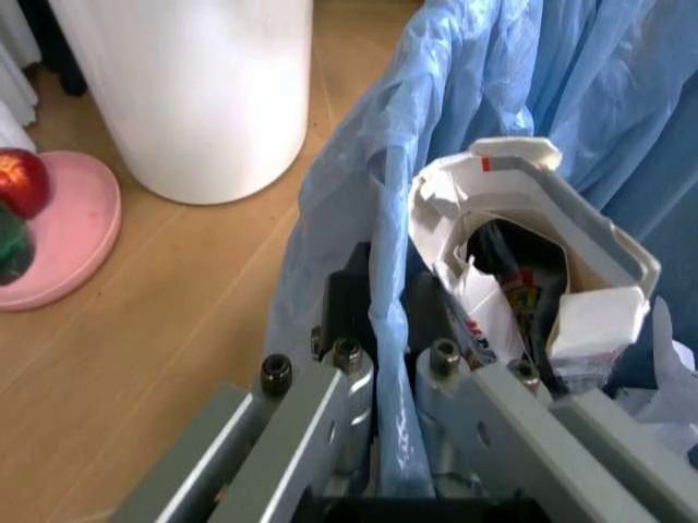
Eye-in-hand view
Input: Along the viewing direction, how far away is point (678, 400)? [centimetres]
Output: Roughly 15.1 cm
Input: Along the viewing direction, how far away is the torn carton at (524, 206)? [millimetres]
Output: Roughly 145 mm
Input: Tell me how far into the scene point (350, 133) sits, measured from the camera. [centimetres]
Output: Roughly 12.3 cm
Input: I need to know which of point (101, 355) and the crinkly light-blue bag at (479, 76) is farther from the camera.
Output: Point (101, 355)
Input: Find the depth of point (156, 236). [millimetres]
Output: Roughly 549 mm
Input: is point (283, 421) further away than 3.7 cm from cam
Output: Yep
